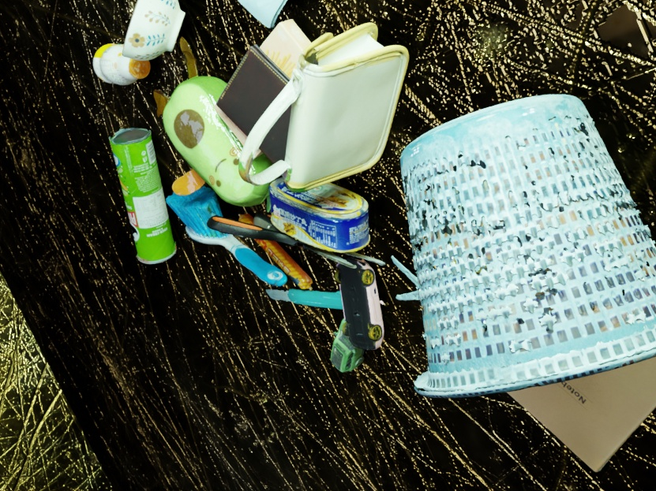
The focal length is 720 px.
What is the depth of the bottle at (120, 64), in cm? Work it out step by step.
Edge pixels: (92, 64), (150, 64)
True span parallel to the image plane ≈ 8.9 cm
Apparent span = 150 - 92 = 58 px
Distance = focal length × true span / apparent span = 720 × 8.9 / 58 = 110.5 cm
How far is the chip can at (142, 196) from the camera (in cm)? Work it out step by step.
Edge pixels: (127, 128), (160, 262)
True span parallel to the image plane ≈ 24.0 cm
Apparent span = √((160 - 127)² + (262 - 128)²) = 138 px
Distance = focal length × true span / apparent span = 720 × 24.0 / 138 = 125.2 cm
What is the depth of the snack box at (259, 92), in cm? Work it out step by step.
Edge pixels: (292, 19), (262, 152)
True span parallel to the image plane ≈ 16.0 cm
Apparent span = √((292 - 262)² + (152 - 19)²) = 136 px
Distance = focal length × true span / apparent span = 720 × 16.0 / 136 = 84.7 cm
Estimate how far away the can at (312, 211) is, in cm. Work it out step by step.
Edge pixels: (268, 210), (368, 222)
True span parallel to the image plane ≈ 12.2 cm
Apparent span = √((368 - 268)² + (222 - 210)²) = 101 px
Distance = focal length × true span / apparent span = 720 × 12.2 / 101 = 87.0 cm
